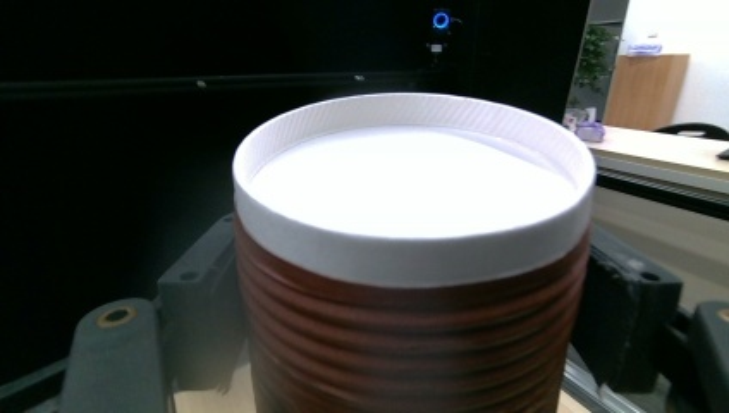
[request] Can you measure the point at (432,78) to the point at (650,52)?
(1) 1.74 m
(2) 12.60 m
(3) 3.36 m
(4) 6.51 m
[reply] 3
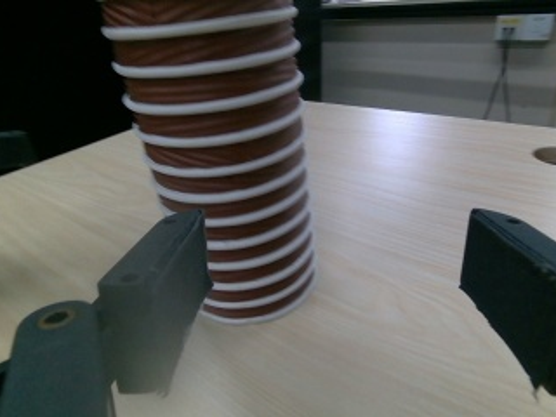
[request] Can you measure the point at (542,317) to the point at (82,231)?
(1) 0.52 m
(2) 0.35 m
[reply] 2
